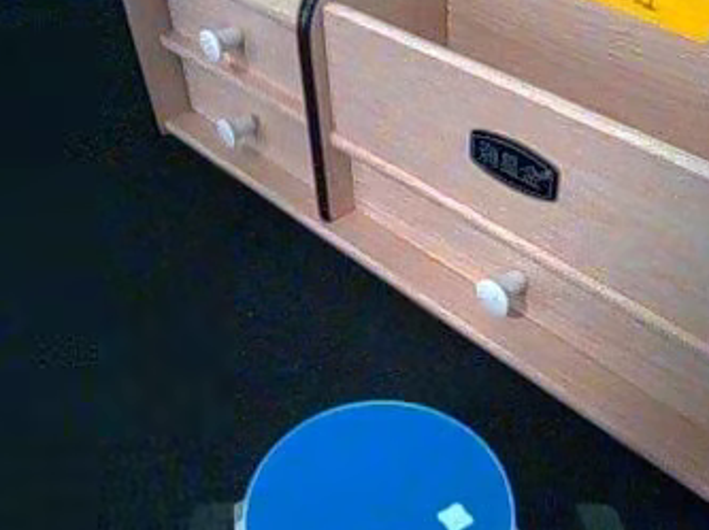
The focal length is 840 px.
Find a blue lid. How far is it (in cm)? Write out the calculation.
Location: (377, 520)
Edge pixels: (245, 522), (514, 522)
Span in the image = 514 - 245 = 269 px
Actual span ~ 5.3 cm
Depth = focal length * actual span / span in the image = 840 * 5.3 / 269 = 16.6 cm
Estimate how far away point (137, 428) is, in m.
0.256
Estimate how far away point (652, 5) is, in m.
0.235
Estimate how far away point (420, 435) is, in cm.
17.8
